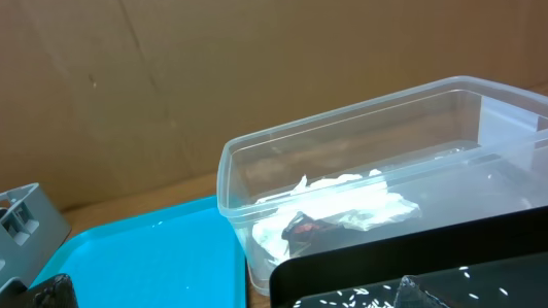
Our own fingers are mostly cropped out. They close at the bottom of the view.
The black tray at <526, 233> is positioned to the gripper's right.
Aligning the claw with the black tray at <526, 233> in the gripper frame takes 10 in right and 4 in down.
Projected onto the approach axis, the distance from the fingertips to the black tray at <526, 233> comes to 6 in.
